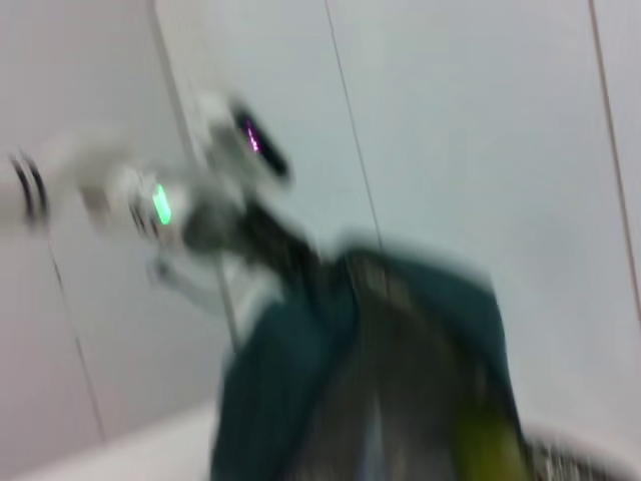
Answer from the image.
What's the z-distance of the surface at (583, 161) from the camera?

It's roughly 0.54 m from the lens.

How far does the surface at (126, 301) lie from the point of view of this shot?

Its depth is about 1.58 m.

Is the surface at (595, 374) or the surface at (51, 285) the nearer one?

The surface at (595, 374) is closest.

